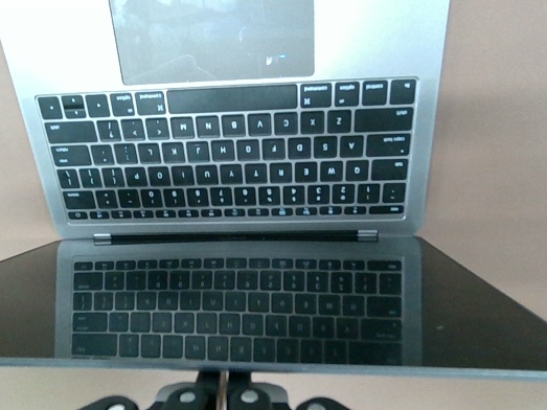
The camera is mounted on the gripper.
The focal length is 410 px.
checking depth order, the spot at (311, 363) or the spot at (138, 204) nearer the camera?
the spot at (311, 363)
Which is at a greater distance from the camera, the spot at (509, 366) or the spot at (459, 155)?
the spot at (459, 155)
Tell me how far into the scene the spot at (251, 131) sits, measured from the camera.
297 mm
What's the range from the camera to the spot at (294, 83)?
283 mm
Taking 100 mm as the threshold, is the spot at (160, 135) beyond it from the camera? Answer yes or no.
yes
